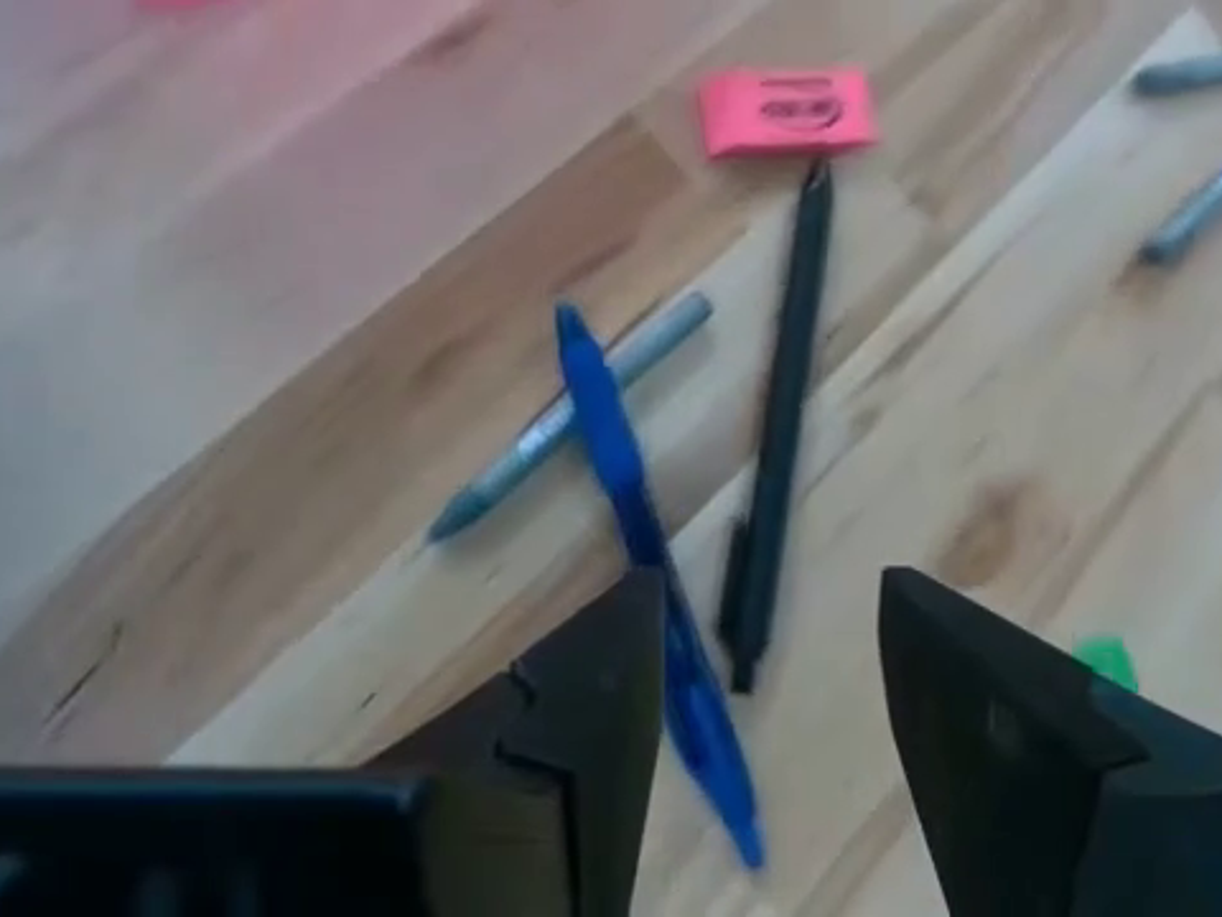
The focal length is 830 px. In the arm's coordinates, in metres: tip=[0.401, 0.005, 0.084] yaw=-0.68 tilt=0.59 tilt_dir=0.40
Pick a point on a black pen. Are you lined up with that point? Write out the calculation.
Black pen: at (759, 533)
Where the gripper would land: (633, 604)
Offset right in the image ≈ 0.031 m
Offset up in the image ≈ 0.017 m
Image right, in the arm's axes = (cos(yaw), sin(yaw)) = (cos(-0.68), sin(-0.68)) = (0.778, -0.629)
Image up, in the arm's axes = (-sin(yaw), cos(yaw)) = (0.629, 0.778)
Move = offset right · image right + offset up · image up = 0.031 · (0.778, -0.629) + 0.017 · (0.629, 0.778) = (0.035, -0.006) m
Target = tip + move = (0.401, 0.005) + (0.035, -0.006) = (0.436, -0.001) m
Length of the move = √(0.035² + (-0.006)²) = 0.036 m
Lined up (within 0.02 m)? 0.036 ≥ 0.02, so no
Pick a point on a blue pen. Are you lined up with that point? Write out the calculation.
Blue pen: at (696, 704)
Where the gripper would land: (633, 604)
Offset right in the image ≈ 0.016 m
Offset up in the image ≈ -0.024 m
Image right, in the arm's axes = (cos(yaw), sin(yaw)) = (cos(-0.68), sin(-0.68)) = (0.778, -0.629)
Image up, in the arm's axes = (-sin(yaw), cos(yaw)) = (0.629, 0.778)
Move = offset right · image right + offset up · image up = 0.016 · (0.778, -0.629) + (-0.024) · (0.629, 0.778) = (-0.003, -0.029) m
Target = tip + move = (0.401, 0.005) + (-0.003, -0.029) = (0.398, -0.024) m
Length of the move = √((-0.003)² + (-0.029)²) = 0.029 m
Lined up (within 0.02 m)? 0.029 ≥ 0.02, so no
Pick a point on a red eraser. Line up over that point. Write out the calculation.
Red eraser: at (775, 113)
Where the gripper would land: (633, 604)
Offset right in the image ≈ 0.036 m
Offset up in the image ≈ 0.132 m
Image right, in the arm's axes = (cos(yaw), sin(yaw)) = (cos(-0.68), sin(-0.68)) = (0.778, -0.629)
Image up, in the arm's axes = (-sin(yaw), cos(yaw)) = (0.629, 0.778)
Move = offset right · image right + offset up · image up = 0.036 · (0.778, -0.629) + 0.132 · (0.629, 0.778) = (0.111, 0.080) m
Target = tip + move = (0.401, 0.005) + (0.111, 0.080) = (0.512, 0.085) m
Length of the move = √(0.111² + 0.080²) = 0.137 m
Lined up before moving (within 0.02 m)? 0.137 ≥ 0.02, so no
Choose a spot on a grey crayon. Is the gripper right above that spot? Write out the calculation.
Grey crayon: at (663, 332)
Where the gripper would land: (633, 604)
Offset right in the image ≈ 0.007 m
Offset up in the image ≈ 0.068 m
Image right, in the arm's axes = (cos(yaw), sin(yaw)) = (cos(-0.68), sin(-0.68)) = (0.778, -0.629)
Image up, in the arm's axes = (-sin(yaw), cos(yaw)) = (0.629, 0.778)
Move = offset right · image right + offset up · image up = 0.007 · (0.778, -0.629) + 0.068 · (0.629, 0.778) = (0.048, 0.049) m
Target = tip + move = (0.401, 0.005) + (0.048, 0.049) = (0.449, 0.054) m
Length of the move = √(0.048² + 0.049²) = 0.069 m
Lined up (within 0.02 m)? 0.069 ≥ 0.02, so no
